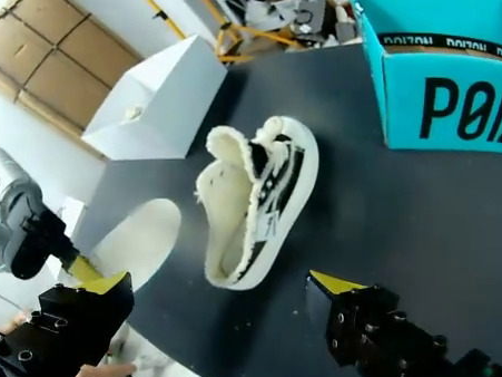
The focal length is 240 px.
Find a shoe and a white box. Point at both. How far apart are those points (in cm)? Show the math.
Shoe: pixel (255, 191), depth ≈ 23.9 cm
White box: pixel (168, 90), depth ≈ 45.1 cm
Offset across the image ≈ 25.5 cm
Depth offset = 45.1 − 23.9 = 21.2 cm
Distance = √(offset across the image² + depth offset²) = √(25.5² + 21.2²) = 33.2 cm
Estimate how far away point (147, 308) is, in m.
0.379
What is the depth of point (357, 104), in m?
0.326
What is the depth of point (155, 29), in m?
1.644
